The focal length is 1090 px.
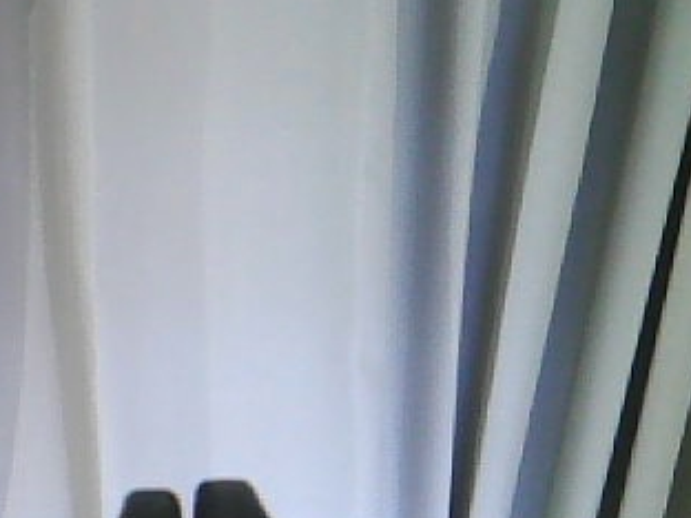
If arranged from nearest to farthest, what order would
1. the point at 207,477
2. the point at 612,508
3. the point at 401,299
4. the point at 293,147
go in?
the point at 293,147 → the point at 207,477 → the point at 401,299 → the point at 612,508

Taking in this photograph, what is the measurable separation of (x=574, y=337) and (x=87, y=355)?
18.91 inches

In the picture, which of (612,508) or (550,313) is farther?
(612,508)

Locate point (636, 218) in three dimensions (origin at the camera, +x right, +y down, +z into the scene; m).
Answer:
(0.239, -0.033, 0.969)

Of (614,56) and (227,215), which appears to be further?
(614,56)

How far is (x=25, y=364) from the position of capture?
2.756 ft

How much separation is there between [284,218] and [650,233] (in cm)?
33.0

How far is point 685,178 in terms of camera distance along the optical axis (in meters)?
0.968

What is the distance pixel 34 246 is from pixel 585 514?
595mm

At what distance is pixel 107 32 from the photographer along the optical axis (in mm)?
730

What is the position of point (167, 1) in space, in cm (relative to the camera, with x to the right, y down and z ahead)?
(-12.3, -17.9, 75.8)

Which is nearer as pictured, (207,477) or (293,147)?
(293,147)

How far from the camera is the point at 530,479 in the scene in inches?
43.40

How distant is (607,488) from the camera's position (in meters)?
1.102

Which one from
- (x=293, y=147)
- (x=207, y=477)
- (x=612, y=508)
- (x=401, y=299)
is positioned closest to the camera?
(x=293, y=147)

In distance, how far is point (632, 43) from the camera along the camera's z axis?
94.9 cm

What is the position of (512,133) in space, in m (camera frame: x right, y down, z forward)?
(0.137, -0.104, 0.954)

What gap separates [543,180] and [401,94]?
0.150 meters

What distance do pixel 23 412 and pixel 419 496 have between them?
0.391 metres

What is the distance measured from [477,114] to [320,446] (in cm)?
29.0

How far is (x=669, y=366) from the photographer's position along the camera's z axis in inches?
40.11

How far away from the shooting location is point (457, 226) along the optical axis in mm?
928

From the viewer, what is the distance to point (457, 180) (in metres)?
0.913
